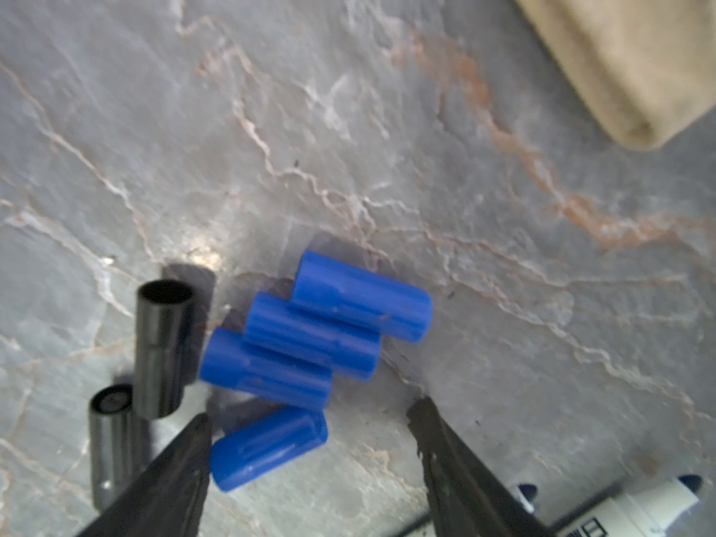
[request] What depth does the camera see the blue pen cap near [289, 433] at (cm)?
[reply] 8.5
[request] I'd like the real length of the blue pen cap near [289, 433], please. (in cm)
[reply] 3.5
